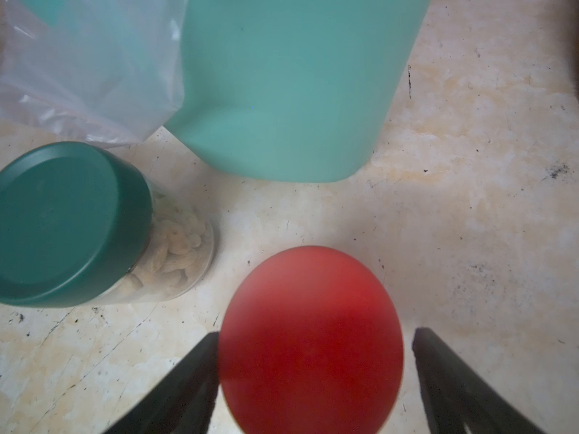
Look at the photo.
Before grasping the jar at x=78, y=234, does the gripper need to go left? Yes.
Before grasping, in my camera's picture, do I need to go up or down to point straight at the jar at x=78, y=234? up
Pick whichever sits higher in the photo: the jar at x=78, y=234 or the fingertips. The jar at x=78, y=234.
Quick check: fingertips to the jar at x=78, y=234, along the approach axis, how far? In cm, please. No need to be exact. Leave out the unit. 4
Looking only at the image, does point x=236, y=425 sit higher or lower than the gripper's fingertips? Lower.
